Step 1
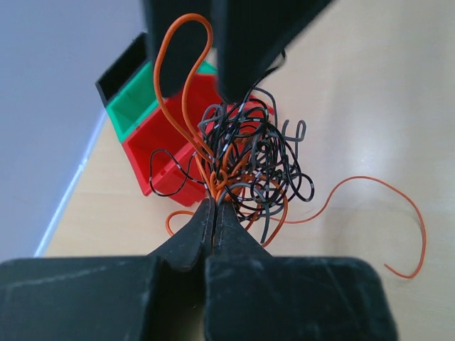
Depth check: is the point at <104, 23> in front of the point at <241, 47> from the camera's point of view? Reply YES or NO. NO
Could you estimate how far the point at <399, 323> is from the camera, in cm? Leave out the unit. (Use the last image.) 21.4
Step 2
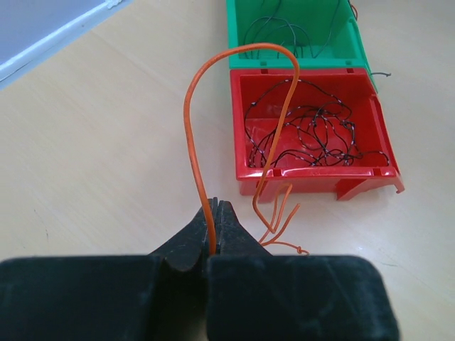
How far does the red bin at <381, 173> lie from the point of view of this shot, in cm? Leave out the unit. 24.1
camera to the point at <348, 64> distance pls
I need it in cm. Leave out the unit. 28.9
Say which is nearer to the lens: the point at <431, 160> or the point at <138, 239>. point at <138, 239>
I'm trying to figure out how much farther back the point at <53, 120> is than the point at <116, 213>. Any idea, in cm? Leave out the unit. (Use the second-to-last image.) 11.2
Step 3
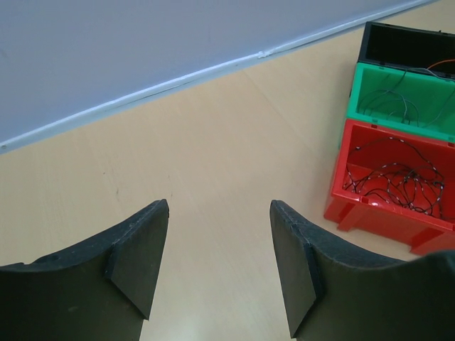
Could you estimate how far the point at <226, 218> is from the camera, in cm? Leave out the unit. 37.2
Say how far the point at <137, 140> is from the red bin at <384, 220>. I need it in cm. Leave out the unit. 36.8
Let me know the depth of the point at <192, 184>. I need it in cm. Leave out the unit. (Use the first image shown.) 35.0
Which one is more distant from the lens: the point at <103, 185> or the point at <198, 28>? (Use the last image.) point at <198, 28>
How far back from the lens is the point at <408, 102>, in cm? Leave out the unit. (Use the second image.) 36.7
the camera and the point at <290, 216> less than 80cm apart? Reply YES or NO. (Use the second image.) YES
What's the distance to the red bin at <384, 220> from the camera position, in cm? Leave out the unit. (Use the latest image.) 31.5
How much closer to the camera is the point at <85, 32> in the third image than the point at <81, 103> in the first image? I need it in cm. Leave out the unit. 22.9
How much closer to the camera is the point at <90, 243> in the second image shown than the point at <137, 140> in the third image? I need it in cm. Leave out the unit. 16.2
